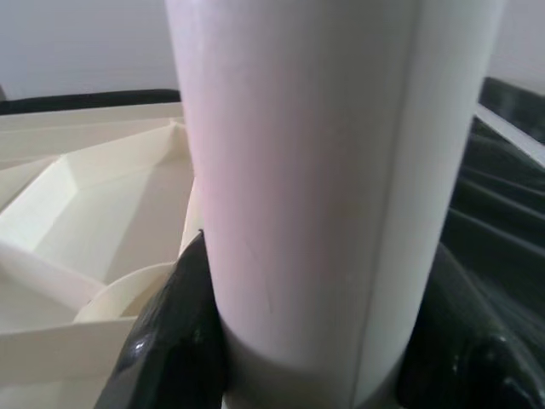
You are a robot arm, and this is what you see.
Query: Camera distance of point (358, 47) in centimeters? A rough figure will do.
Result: 4 cm or so.
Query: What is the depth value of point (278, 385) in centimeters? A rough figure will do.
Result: Around 6 cm.
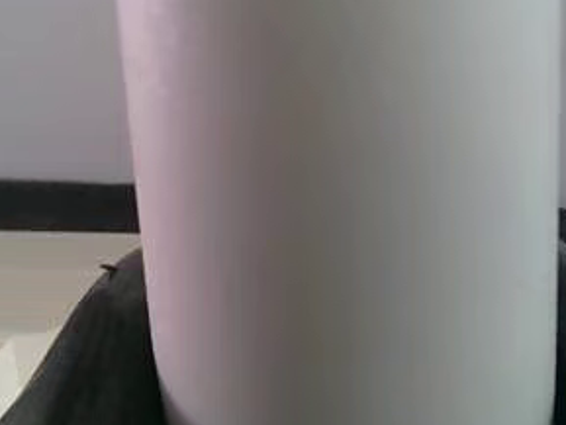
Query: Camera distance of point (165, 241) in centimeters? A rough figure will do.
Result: 6 cm or so.
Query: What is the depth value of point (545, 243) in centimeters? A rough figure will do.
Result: Around 6 cm.
